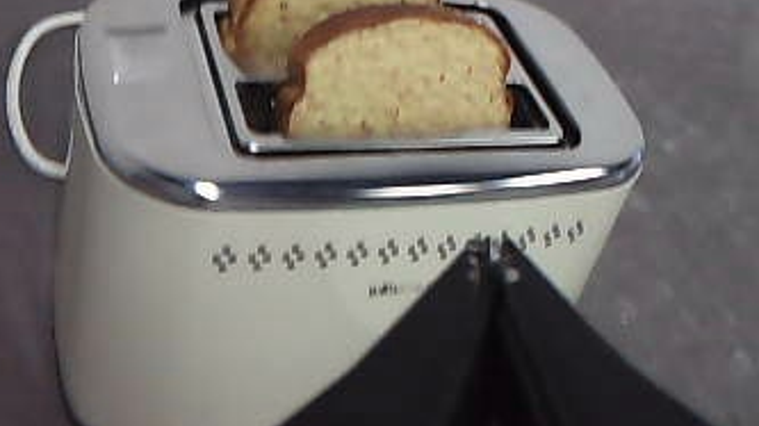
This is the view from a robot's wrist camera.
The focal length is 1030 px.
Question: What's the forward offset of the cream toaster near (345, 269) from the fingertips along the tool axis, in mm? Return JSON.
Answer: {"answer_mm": 256}

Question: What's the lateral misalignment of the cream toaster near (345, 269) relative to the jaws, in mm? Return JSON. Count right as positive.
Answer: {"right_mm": -60}

